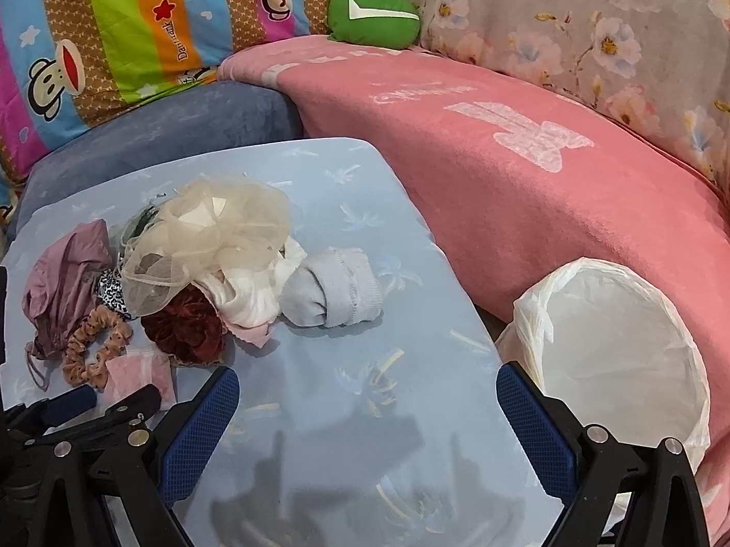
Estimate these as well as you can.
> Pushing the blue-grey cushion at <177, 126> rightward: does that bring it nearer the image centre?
Yes.
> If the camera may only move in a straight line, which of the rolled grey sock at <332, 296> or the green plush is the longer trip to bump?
The green plush.
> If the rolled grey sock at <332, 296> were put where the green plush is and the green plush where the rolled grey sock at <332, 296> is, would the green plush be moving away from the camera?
No.
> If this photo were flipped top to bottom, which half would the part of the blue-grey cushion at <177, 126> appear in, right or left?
Left.
